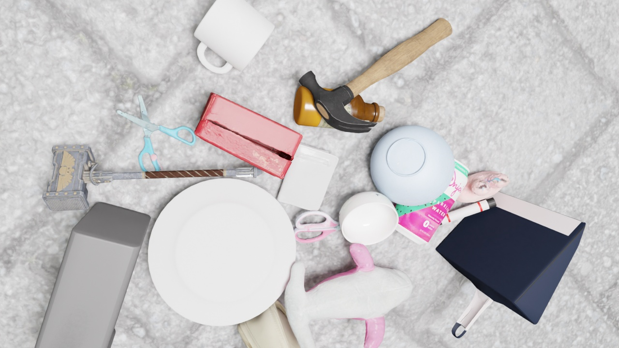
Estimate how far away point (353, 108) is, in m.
0.740
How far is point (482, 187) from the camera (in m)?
0.827
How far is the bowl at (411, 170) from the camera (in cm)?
77.8
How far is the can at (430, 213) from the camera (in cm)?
83.6
